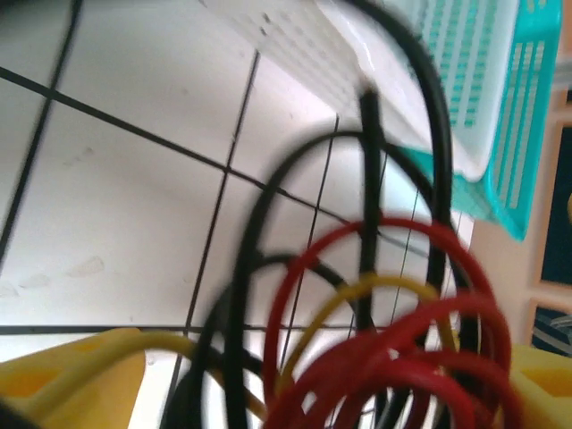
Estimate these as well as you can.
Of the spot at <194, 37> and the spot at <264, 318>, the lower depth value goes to the spot at <194, 37>.
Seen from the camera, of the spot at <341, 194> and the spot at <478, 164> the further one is the spot at <341, 194>.
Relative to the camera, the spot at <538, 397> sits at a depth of 61 mm.
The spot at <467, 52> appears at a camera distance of 301 mm.
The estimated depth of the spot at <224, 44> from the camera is 210 mm.
